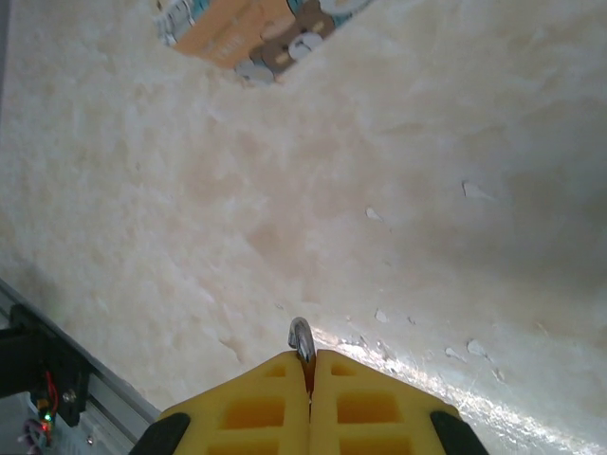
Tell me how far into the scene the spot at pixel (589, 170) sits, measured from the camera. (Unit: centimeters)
14.8 cm.
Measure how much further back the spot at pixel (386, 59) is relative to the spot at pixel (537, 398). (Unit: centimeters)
4.2 cm.
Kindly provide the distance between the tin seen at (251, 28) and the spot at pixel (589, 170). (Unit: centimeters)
16.9 cm.
